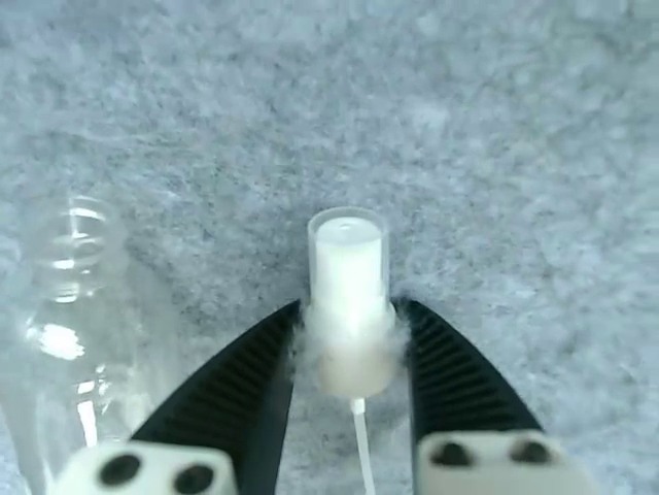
In this image, the depth of pixel <526, 462> is roughly 0.07 m.
Measured point to point, pixel <271, 375> and pixel <262, 51> are 0.07 m apart.
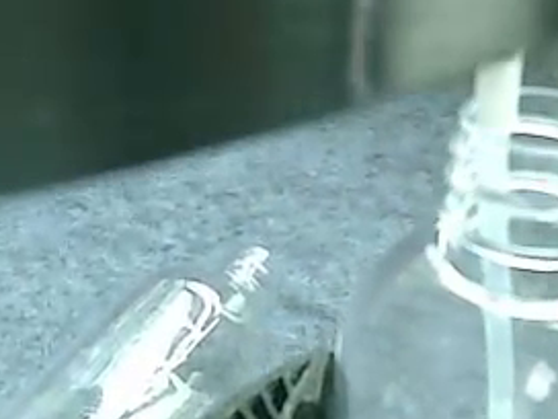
In this image, the depth of pixel <148, 175> is roughly 0.33 m.
Measured point to point, pixel <554, 348> and pixel <357, 181> are 0.23 m apart.
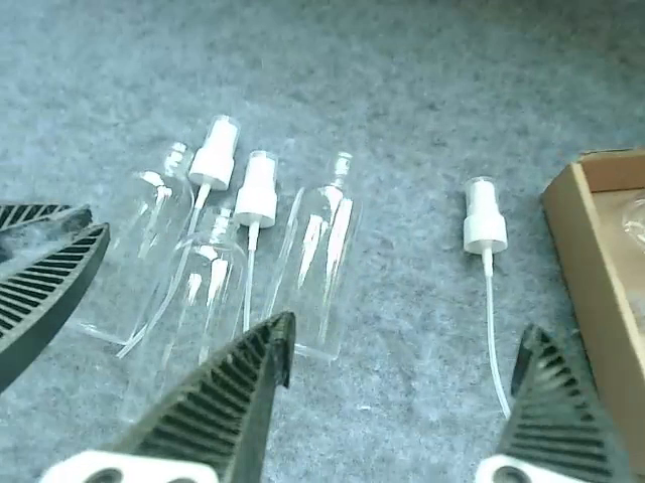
In this image, the depth of pixel <558, 120> is roughly 0.29 m.
Measured point to point, pixel <495, 323> and pixel <363, 188> are 0.11 m apart.
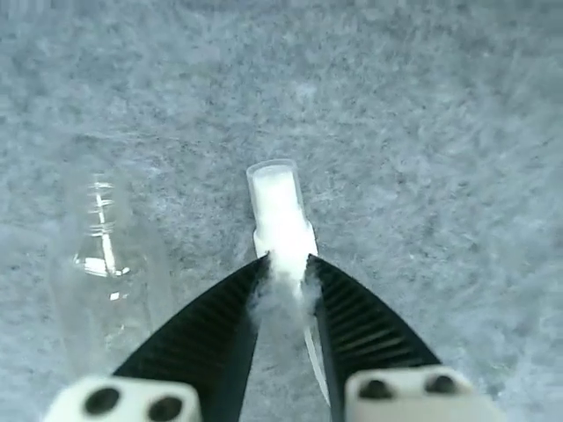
In this image, the depth of pixel <331, 158> is roughly 0.15 m.
Measured point to point, pixel <331, 158> and pixel <462, 62> are 0.05 m apart.
